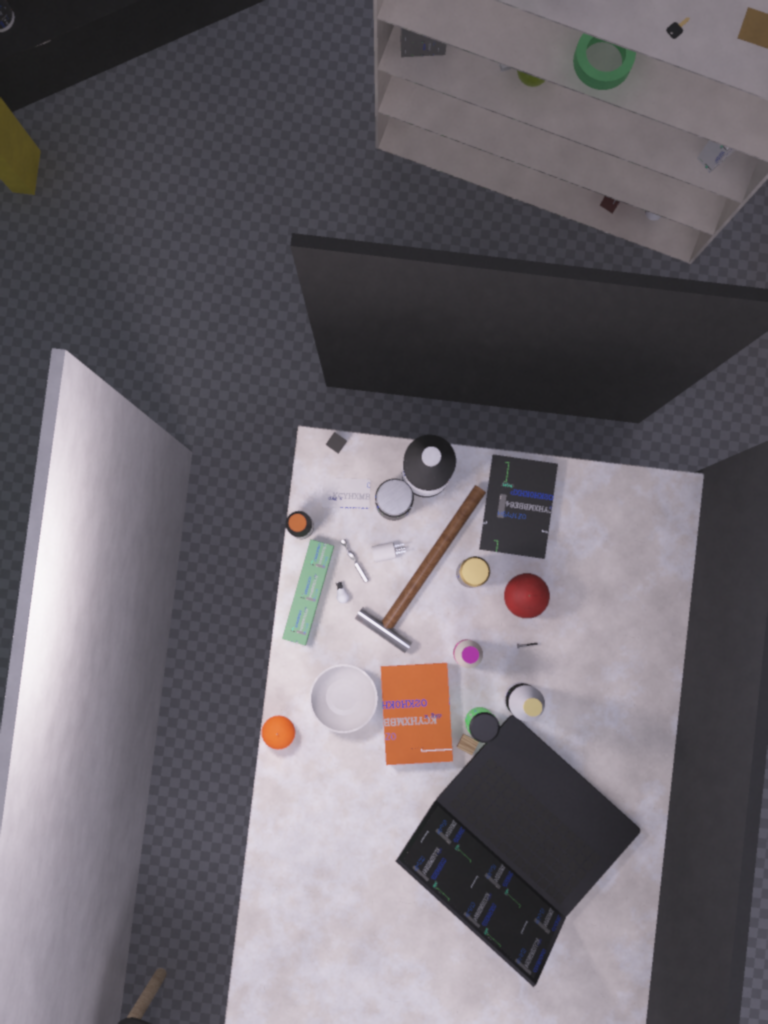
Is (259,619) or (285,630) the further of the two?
(259,619)

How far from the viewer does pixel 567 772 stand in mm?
2645

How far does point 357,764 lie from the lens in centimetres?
265.8

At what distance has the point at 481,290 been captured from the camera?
236.7cm

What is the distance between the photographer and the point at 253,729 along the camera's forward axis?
3.586m

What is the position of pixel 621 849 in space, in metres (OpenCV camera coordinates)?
(0.423, 0.600, 2.637)

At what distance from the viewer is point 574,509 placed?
2.687 metres

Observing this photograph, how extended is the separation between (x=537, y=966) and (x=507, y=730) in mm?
407

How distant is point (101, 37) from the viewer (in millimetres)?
3688

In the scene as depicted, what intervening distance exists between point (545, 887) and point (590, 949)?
5.44 inches

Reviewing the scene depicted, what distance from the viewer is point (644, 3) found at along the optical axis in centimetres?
258.1

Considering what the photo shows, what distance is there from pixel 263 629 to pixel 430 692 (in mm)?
1035

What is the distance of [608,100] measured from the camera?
9.341 ft

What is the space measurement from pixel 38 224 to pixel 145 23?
56.9 centimetres

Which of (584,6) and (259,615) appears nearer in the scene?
(584,6)

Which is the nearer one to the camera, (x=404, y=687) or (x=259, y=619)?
(x=404, y=687)

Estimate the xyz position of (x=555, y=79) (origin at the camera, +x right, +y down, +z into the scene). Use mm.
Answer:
(330, -832, 2850)
